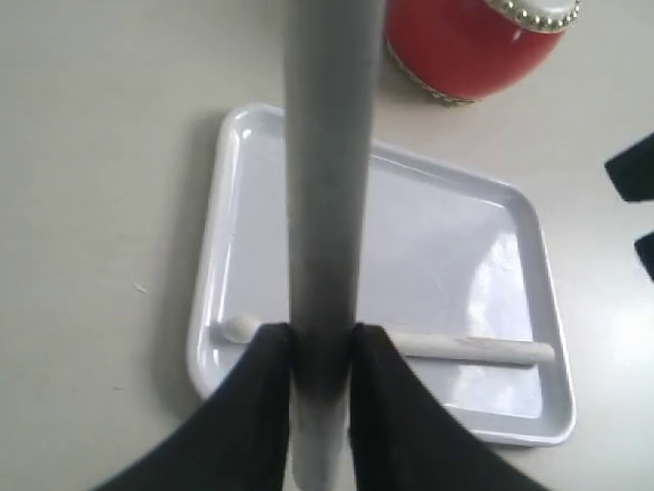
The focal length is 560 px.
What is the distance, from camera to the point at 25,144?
0.299m

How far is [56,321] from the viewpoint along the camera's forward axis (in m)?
0.270

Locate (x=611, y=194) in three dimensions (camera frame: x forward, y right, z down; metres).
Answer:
(0.508, 0.255, -0.046)

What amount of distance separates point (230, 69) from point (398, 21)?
14.6 cm

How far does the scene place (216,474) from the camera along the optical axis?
0.220ft

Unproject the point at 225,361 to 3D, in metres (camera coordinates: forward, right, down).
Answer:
(0.295, -0.053, 0.060)

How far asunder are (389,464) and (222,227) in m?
0.263

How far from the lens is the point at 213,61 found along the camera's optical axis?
0.378m

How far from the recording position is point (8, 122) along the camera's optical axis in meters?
0.301

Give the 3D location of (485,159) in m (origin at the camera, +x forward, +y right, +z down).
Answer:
(0.456, 0.129, -0.070)

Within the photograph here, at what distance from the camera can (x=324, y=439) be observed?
4.83 inches

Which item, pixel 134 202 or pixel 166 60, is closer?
pixel 134 202

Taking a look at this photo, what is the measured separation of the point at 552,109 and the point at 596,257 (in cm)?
15.2

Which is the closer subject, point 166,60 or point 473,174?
point 166,60

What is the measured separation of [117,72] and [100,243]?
0.118m

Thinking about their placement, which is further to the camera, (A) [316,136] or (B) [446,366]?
(B) [446,366]

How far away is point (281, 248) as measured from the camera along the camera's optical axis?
33.7 cm

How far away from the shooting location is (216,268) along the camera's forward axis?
312mm

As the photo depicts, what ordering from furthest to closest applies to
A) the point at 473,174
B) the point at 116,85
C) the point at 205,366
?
the point at 473,174 → the point at 116,85 → the point at 205,366

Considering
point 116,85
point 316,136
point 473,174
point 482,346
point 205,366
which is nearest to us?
point 316,136

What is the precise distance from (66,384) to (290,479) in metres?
0.117

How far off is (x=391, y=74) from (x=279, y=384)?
0.398 meters

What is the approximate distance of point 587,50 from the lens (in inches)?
23.66
